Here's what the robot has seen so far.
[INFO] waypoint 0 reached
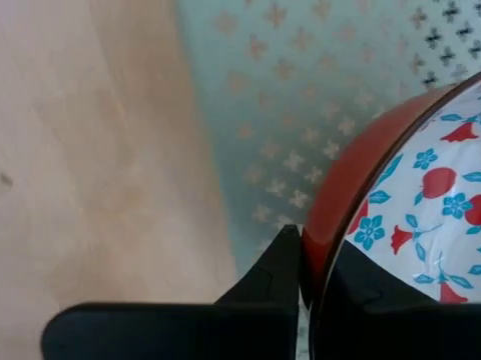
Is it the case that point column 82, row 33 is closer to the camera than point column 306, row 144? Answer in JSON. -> {"estimate": true}
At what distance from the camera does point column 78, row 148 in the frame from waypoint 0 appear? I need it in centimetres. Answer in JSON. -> {"estimate_cm": 22.2}
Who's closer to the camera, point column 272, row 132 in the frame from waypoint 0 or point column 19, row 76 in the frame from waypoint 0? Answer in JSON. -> {"estimate": "point column 19, row 76 in the frame from waypoint 0"}
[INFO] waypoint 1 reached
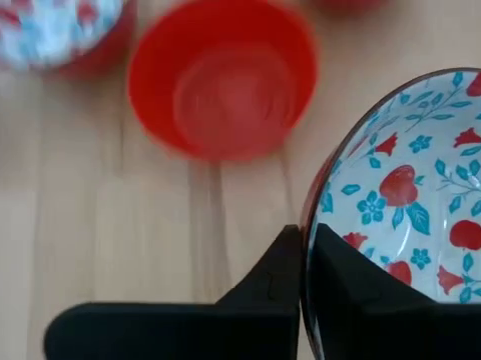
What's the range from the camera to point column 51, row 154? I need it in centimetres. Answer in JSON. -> {"estimate_cm": 25.8}
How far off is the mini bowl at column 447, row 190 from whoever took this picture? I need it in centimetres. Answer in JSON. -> {"estimate_cm": 14.3}
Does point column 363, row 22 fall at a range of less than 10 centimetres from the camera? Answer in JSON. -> {"estimate": false}
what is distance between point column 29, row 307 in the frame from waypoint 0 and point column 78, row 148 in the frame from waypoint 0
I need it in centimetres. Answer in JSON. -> {"estimate_cm": 13.1}
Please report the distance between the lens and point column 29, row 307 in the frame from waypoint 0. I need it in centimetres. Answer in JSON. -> {"estimate_cm": 25.4}
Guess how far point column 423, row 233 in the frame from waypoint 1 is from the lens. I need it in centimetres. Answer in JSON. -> {"estimate_cm": 14.4}
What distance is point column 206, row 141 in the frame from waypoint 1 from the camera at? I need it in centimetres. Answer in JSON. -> {"estimate_cm": 23.6}
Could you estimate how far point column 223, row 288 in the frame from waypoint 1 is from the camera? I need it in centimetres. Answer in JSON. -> {"estimate_cm": 21.0}
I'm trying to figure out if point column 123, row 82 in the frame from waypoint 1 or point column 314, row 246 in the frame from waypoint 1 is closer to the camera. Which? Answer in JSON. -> {"estimate": "point column 314, row 246 in the frame from waypoint 1"}
